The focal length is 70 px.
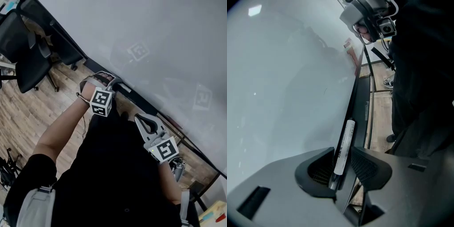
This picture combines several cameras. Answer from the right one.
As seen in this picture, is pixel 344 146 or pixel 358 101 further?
pixel 358 101

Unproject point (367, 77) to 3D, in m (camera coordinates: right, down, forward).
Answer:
(0.086, -0.116, 0.189)

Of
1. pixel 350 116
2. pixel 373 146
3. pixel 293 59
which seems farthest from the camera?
pixel 373 146

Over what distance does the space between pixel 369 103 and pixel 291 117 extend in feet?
0.475

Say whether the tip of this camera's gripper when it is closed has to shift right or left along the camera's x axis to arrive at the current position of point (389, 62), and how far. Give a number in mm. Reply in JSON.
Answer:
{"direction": "right", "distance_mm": 155}

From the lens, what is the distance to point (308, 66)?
78 millimetres

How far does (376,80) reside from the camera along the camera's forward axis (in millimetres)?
1202

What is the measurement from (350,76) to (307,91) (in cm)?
14.0

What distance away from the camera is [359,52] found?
279 mm

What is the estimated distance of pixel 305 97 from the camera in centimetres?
7.7

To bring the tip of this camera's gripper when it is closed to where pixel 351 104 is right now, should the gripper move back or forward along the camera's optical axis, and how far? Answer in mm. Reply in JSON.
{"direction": "forward", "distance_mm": 54}

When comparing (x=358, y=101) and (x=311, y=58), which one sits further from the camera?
(x=358, y=101)

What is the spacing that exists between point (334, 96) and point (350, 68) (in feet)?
0.405

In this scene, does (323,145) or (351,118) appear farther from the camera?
(351,118)

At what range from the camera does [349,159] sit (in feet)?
0.373

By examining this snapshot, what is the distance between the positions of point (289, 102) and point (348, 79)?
0.148m

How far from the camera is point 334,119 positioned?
4.57 inches

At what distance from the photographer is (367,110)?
0.137 meters

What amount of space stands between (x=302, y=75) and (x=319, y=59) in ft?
0.155

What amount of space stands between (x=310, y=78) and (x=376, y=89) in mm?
1109

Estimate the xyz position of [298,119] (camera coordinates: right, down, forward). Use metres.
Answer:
(-0.048, 0.006, 0.071)

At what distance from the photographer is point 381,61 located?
1.419 metres

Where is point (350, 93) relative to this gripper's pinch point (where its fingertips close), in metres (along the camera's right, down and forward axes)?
(0.013, -0.105, 0.055)

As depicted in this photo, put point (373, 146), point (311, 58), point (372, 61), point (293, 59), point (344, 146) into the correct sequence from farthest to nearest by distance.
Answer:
point (372, 61), point (373, 146), point (344, 146), point (311, 58), point (293, 59)

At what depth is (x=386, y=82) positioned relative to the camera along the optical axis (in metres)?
0.961

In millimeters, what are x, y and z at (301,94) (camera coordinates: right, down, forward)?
(-47, -23, 73)

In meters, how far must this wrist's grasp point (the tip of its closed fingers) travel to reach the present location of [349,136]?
0.015
